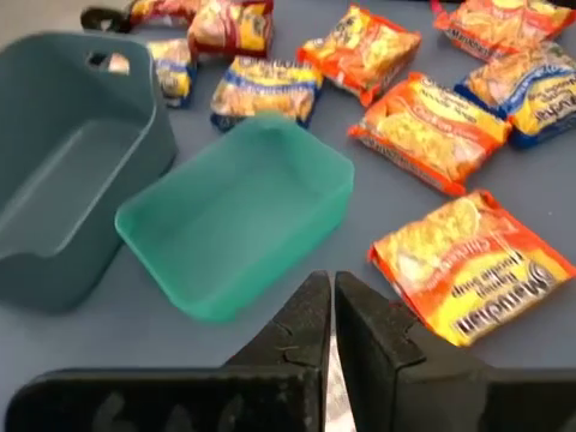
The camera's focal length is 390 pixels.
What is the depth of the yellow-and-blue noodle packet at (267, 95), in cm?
46.6
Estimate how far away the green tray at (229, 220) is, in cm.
36.3
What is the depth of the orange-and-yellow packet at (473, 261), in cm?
31.6
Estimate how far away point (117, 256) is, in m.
0.389
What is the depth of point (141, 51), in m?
0.384
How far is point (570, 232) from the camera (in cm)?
34.9
